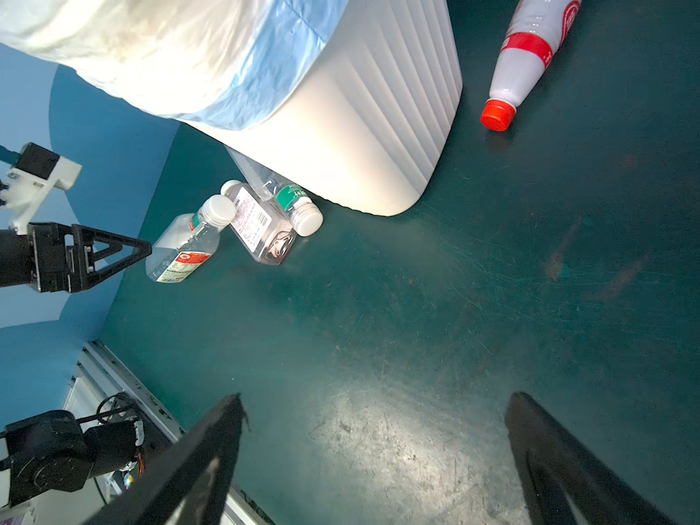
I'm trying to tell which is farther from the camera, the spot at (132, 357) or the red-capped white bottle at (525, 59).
Probably the spot at (132, 357).
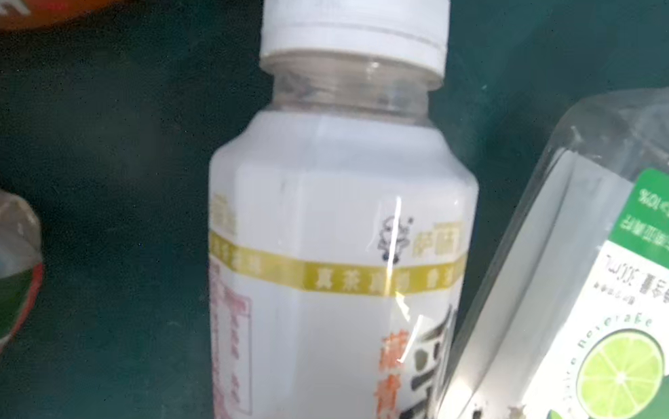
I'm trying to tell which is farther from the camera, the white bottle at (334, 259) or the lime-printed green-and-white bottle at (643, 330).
Probably the lime-printed green-and-white bottle.
